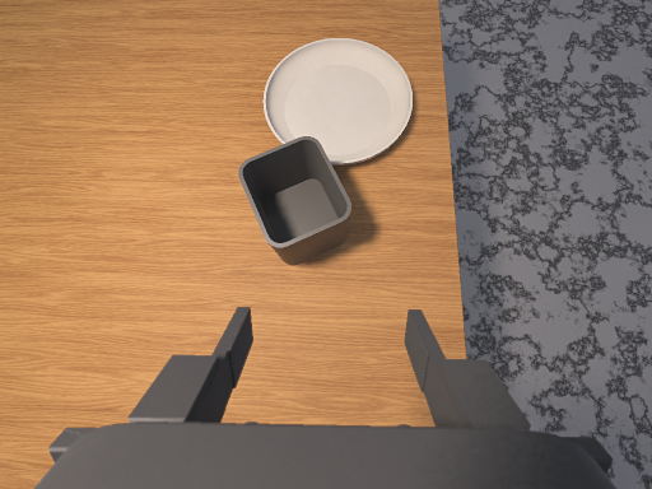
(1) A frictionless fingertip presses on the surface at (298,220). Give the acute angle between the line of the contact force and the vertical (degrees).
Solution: 0
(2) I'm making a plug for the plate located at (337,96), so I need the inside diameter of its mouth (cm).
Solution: 25.8
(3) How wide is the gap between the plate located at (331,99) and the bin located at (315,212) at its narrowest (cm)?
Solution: 1.5
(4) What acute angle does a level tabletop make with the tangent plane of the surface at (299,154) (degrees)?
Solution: 90
